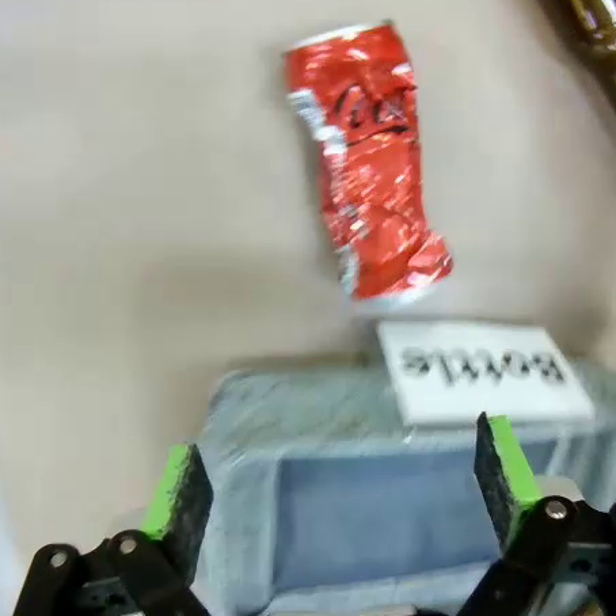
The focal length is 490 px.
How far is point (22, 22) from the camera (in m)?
0.180
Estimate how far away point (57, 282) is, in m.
0.229
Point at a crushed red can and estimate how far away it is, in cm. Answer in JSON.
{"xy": [350, 82], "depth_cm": 18.2}
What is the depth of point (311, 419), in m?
0.215
